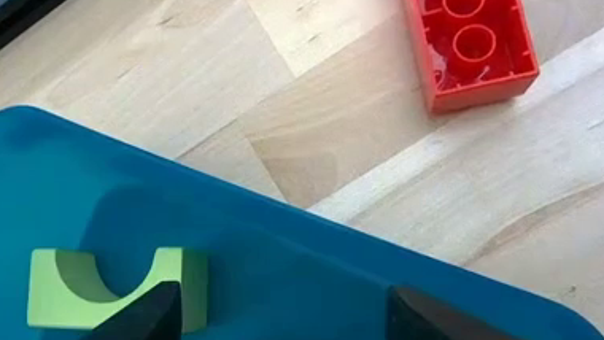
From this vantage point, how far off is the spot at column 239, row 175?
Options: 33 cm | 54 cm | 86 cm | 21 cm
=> 21 cm
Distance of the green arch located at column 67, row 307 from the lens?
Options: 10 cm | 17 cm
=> 17 cm
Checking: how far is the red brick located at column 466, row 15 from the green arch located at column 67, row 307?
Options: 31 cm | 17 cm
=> 17 cm
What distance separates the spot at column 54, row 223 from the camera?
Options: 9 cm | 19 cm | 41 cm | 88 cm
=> 19 cm
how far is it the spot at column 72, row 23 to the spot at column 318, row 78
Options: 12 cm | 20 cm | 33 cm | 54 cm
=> 12 cm
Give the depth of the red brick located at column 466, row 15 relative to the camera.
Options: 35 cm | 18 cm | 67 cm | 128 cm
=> 18 cm
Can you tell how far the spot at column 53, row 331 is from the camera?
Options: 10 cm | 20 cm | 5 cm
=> 20 cm
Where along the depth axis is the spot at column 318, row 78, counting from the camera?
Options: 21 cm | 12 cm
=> 21 cm
